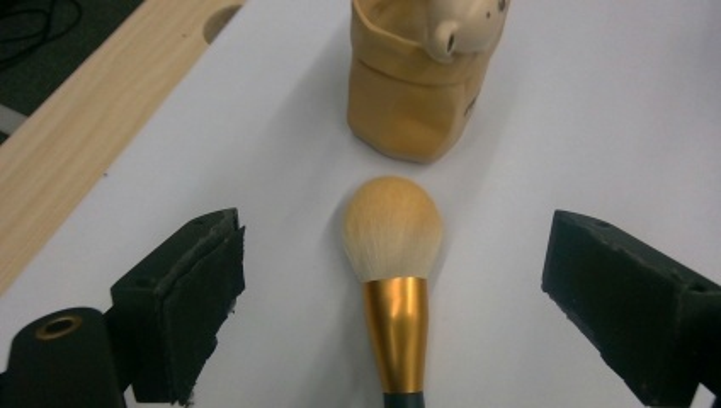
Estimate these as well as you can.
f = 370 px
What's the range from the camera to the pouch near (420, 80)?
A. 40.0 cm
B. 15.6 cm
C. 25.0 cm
B
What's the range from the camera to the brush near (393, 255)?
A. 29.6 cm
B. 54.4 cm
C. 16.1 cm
C
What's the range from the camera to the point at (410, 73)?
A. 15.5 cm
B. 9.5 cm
A
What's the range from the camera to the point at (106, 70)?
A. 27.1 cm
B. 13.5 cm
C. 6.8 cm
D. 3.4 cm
A
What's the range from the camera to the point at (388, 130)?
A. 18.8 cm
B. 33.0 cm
A
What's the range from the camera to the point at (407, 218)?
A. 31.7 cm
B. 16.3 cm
B
